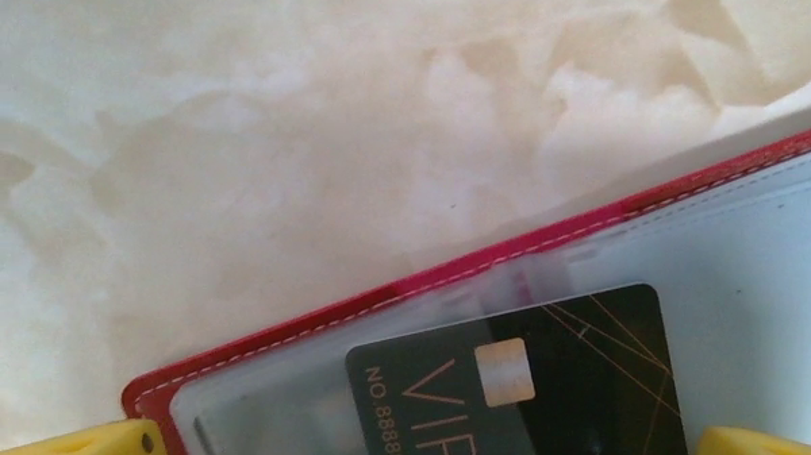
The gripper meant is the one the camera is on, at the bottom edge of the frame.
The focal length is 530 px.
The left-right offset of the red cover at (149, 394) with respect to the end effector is 0.056 metres left.
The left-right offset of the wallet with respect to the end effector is 0.012 metres right.
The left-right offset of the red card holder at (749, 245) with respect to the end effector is 0.056 metres right.
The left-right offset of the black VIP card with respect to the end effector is 0.016 metres right.
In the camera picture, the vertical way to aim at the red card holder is up.
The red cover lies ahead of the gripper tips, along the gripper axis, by 0.014 metres.
